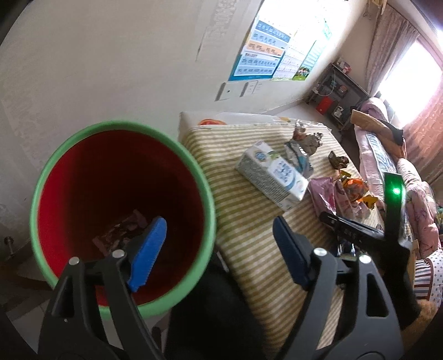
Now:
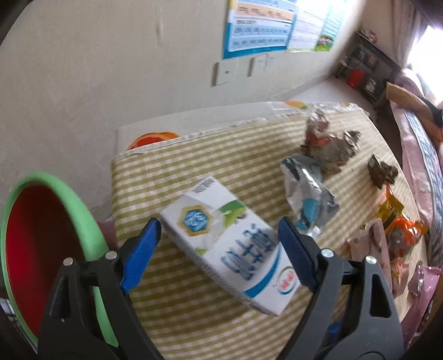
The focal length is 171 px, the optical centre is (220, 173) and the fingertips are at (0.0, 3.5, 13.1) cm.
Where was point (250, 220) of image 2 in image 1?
[280, 159]
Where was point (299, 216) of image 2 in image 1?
[297, 164]
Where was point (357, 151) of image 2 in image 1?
[321, 144]
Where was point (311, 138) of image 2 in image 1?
[296, 135]
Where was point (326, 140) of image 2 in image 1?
[305, 135]
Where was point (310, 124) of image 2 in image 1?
[296, 127]
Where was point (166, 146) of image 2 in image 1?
[223, 128]
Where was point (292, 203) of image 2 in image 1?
[292, 161]
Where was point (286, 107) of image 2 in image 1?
[279, 120]
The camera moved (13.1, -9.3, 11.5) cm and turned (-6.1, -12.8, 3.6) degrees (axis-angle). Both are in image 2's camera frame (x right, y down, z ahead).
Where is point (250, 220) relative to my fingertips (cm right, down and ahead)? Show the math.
In image 1: (280, 159)
Lens distortion: small
Without the rotation = (280, 159) rotated by (6.1, 12.8, -3.6) degrees = (327, 132)
Disparity in y = 132 - 220 = -88 px
Pixels from centre = 132 - 173 = -41 px
Depth = (focal length · move down - pixels from centre · move ahead) / disparity = (171 · (-9.3) - (-41) · 11.5) / (-88) = (-1590.3 - (-471.5)) / (-88) = -1118.8 / (-88) = 12.7 cm
Right of the camera = (x - centre x) · depth / focal length = (250 - 220) · 12.7 / 171 = 2.2 cm
Down from the camera = (y - centre y) · depth / focal length = (220 - 173) · 12.7 / 171 = 3.5 cm
Offset = (right, down, depth) - fingertips = (2.2, 3.5, 12.7) - (0.0, 3.5, 13.1) = (2.2, 0.0, -0.4) cm
Would the fingertips close on that exact spot? maybe
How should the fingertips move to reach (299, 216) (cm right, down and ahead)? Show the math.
In image 1: (297, 164)
Lens distortion: too large to triangulate
Depth by eye ≈ 13.6 cm
Right of the camera ≈ 7.0 cm
Down from the camera ≈ 3.8 cm
Offset = (right, down, depth) - fingertips = (7.0, 3.8, 13.6) - (0.0, 3.5, 13.1) = (7.0, 0.3, 0.5) cm
Would the fingertips close on that exact spot? no
